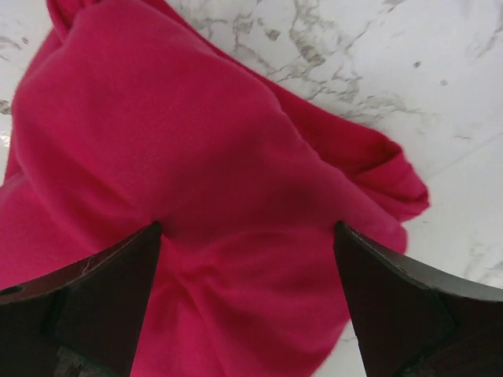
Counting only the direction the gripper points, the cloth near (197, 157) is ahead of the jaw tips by 1.6 cm.
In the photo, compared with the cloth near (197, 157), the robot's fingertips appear lower.
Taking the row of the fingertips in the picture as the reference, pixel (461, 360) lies below it.
